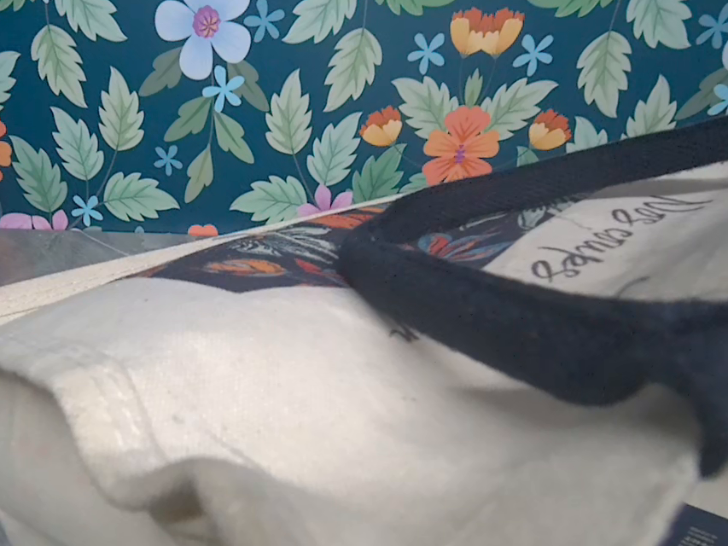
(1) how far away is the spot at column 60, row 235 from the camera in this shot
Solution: About 0.537 m from the camera.
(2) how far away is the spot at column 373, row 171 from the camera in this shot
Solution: About 0.593 m from the camera.
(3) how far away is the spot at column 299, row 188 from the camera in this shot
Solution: About 0.587 m from the camera.
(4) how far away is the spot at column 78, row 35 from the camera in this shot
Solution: About 0.496 m from the camera.
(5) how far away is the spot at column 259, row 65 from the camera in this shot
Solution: About 0.536 m from the camera.
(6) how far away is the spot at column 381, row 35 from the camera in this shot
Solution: About 0.547 m from the camera.
